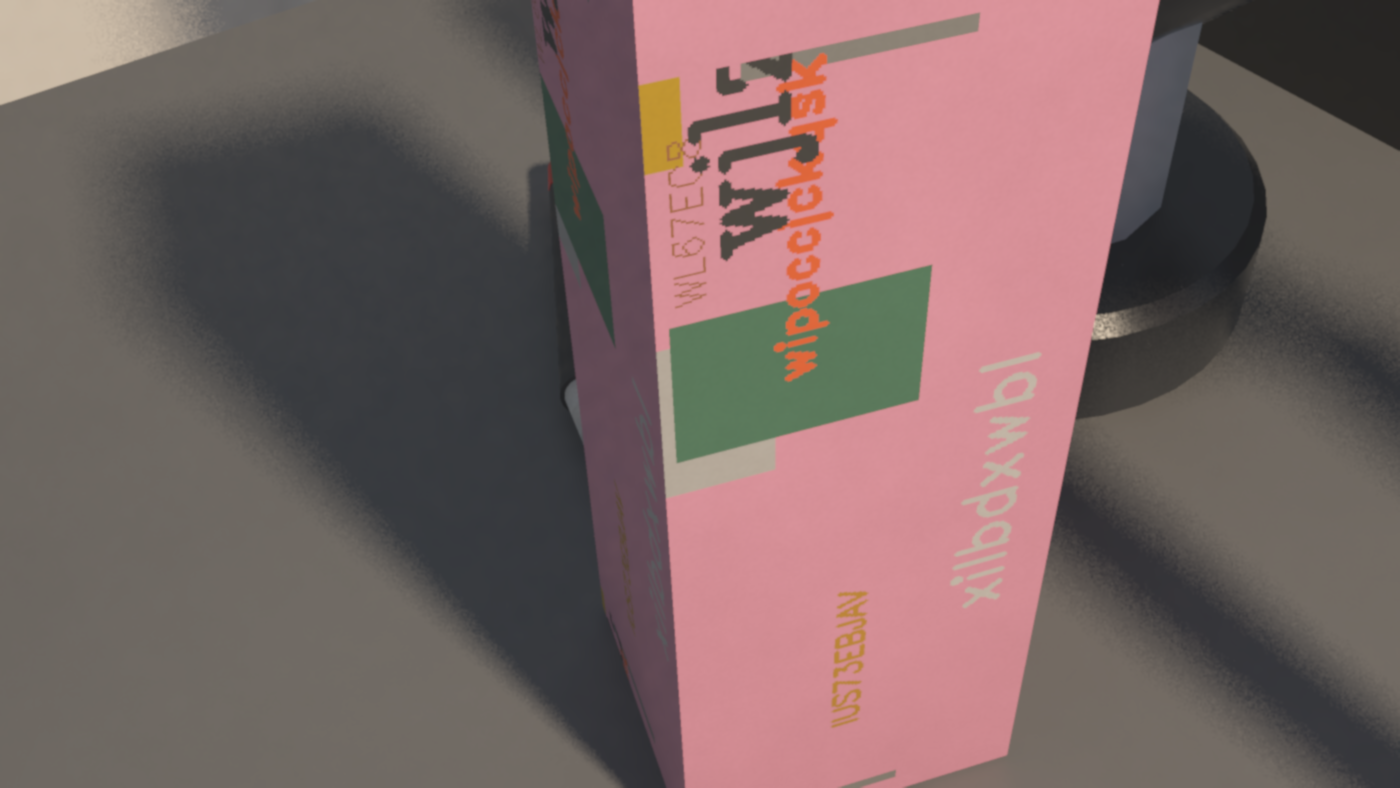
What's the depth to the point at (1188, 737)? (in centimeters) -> 34.2cm
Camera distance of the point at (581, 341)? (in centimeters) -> 29.5cm
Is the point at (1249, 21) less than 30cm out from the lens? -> No
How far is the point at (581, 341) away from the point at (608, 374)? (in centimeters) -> 2.4cm
